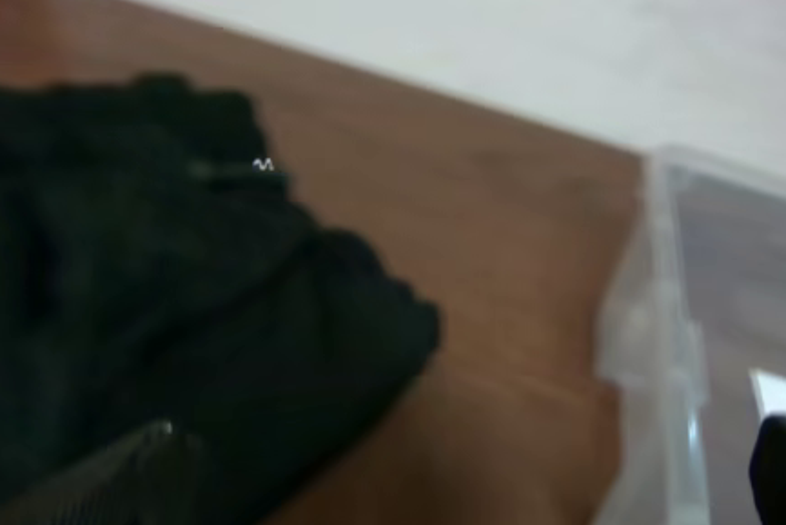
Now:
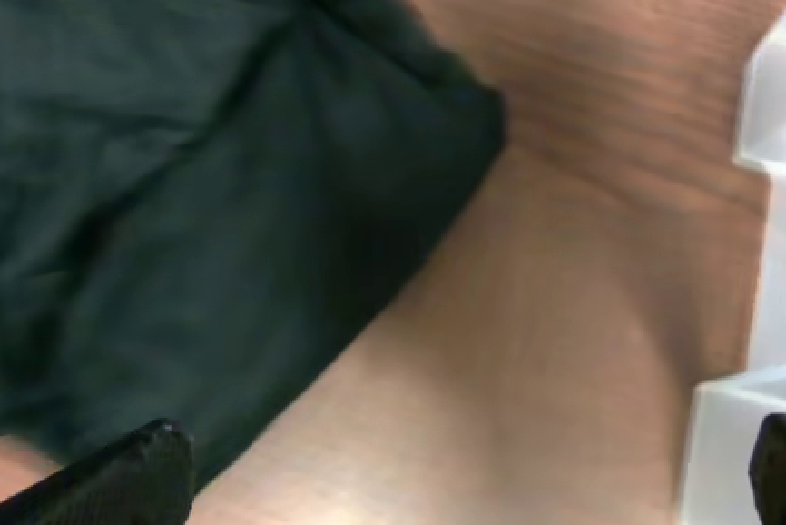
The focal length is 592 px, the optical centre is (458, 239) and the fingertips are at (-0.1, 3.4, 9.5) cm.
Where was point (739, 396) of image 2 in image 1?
out of view
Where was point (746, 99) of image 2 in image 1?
[599, 336]
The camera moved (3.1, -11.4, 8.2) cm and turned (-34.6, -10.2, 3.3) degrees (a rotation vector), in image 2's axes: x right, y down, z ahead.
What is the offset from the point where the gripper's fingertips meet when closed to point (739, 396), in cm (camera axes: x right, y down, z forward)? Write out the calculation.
Match in image 1: out of view, so can't triangulate
Depth by eye: about 24.4 cm
Right of the camera: about 11.7 cm
Down from the camera: about 6.6 cm
Offset = (right, down, depth) - fingertips = (11.7, 6.6, 24.4) - (-0.1, 3.4, 9.5) = (11.8, 3.2, 14.9) cm
Is that point where the fingertips would close? no
